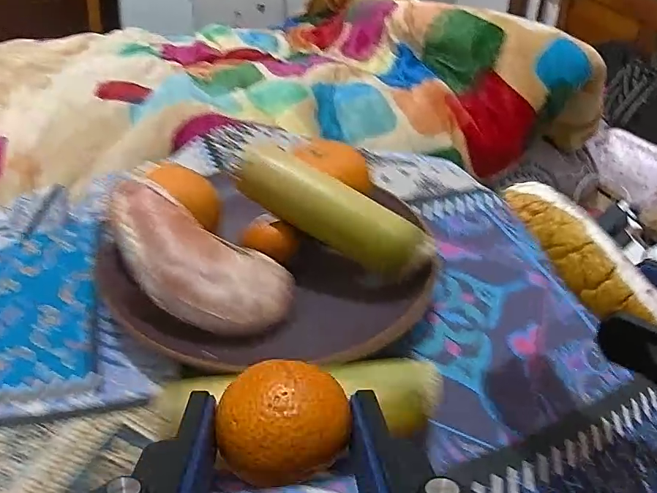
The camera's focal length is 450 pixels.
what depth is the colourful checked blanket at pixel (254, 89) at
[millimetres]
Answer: 596 mm
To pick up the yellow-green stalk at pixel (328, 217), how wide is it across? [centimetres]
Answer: 3.3 cm
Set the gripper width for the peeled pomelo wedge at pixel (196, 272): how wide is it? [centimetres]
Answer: 4.4 cm
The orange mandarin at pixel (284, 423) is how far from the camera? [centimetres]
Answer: 10.4 cm
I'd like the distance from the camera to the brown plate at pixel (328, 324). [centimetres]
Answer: 22.8 cm
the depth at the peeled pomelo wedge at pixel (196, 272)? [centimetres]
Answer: 20.5 cm
